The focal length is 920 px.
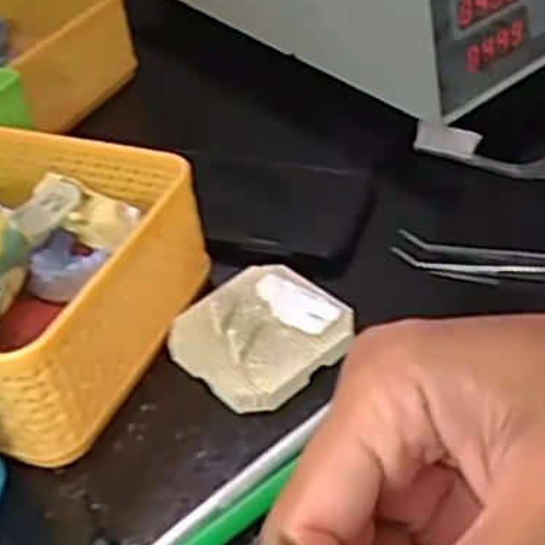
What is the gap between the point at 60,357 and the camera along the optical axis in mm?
352

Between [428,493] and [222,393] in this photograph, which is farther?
[222,393]

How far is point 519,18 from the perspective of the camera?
0.517 metres

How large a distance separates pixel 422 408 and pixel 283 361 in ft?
0.638

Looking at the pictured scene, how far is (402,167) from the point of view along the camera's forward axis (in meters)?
0.551

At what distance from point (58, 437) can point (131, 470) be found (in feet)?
0.101

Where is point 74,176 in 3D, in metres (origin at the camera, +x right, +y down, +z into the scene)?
(-0.095, -0.047, 0.450)

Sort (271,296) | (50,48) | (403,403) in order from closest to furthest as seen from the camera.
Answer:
1. (403,403)
2. (271,296)
3. (50,48)

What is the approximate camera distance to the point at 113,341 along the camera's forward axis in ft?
1.245

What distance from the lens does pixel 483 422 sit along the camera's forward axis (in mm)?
198

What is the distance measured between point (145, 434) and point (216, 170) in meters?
0.203

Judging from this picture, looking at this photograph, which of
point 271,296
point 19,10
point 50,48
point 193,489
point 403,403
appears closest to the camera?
point 403,403

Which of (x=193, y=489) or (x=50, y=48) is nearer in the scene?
(x=193, y=489)

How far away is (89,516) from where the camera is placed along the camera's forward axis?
0.357 meters

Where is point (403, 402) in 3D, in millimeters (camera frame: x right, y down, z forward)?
(28, 27, 198)

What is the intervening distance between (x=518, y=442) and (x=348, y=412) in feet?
0.118

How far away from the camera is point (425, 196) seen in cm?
55.4

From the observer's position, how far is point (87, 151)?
43.7cm

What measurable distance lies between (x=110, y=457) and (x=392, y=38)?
268mm

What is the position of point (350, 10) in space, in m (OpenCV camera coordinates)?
(0.044, -0.150, 0.514)

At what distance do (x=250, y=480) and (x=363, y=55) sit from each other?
0.895ft

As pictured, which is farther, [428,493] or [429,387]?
[428,493]

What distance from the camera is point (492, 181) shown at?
1.724 ft
